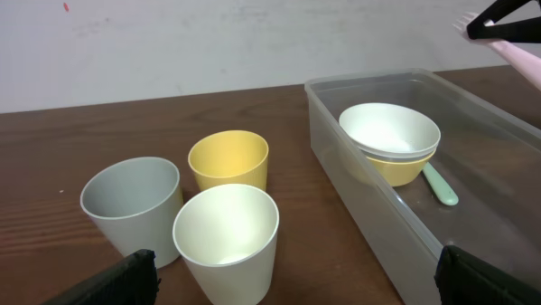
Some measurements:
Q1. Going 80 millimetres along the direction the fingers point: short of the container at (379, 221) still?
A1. yes

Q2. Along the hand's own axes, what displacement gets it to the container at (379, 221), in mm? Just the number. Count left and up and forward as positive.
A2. (-76, -85, 130)

